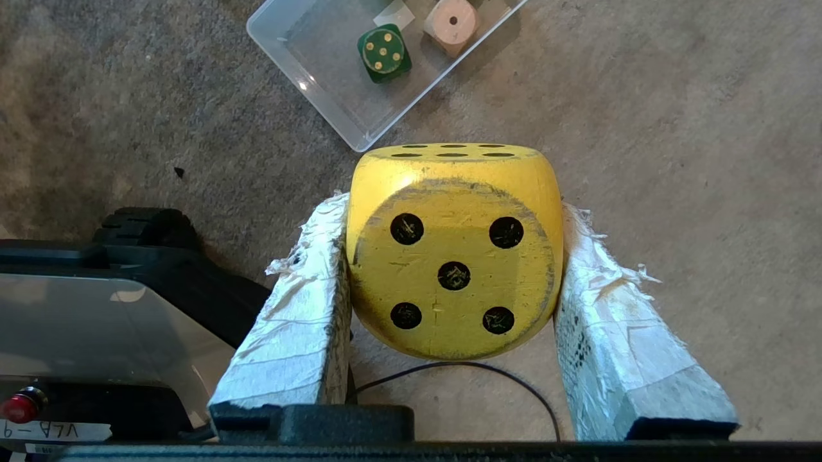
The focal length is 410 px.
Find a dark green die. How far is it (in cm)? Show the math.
Location: (381, 45)
Edges: (374, 29), (393, 78)
Span in the image = √((393 - 374)² + (78 - 29)²) = 53 px
Real span ≈ 5.4 cm
Distance = focal length × real span / span in the image = 410 × 5.4 / 53 = 41.8 cm
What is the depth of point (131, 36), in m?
0.503
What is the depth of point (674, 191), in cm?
54.4
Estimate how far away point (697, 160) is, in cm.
53.2
